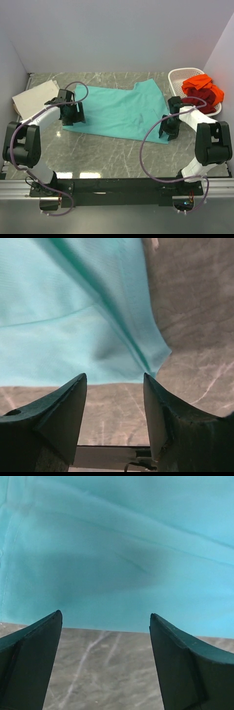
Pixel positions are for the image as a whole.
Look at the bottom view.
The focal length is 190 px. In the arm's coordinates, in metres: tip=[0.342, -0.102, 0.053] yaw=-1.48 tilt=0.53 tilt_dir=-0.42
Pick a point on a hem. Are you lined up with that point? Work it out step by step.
Hem: at (118, 627)
Going straight down, the gripper lands at: (95, 594)
Error right in the image ≈ 0.026 m
Error up in the image ≈ -0.044 m
Image right, in the arm's axes = (cos(yaw), sin(yaw)) = (cos(-1.48), sin(-1.48)) = (0.091, -0.996)
Image up, in the arm's axes = (-sin(yaw), cos(yaw)) = (0.996, 0.091)
Move = error right × image right + error up × image up = 0.026 × (0.091, -0.996) + (-0.044) × (0.996, 0.091) = (-0.041, -0.030) m
Target = tip + move = (0.342, -0.102) + (-0.041, -0.030) = (0.301, -0.132) m
Distance to move = √((-0.041)² + (-0.030)²) = 0.051 m
Lined up (within 0.02 m)? 0.051 ≥ 0.02, so no
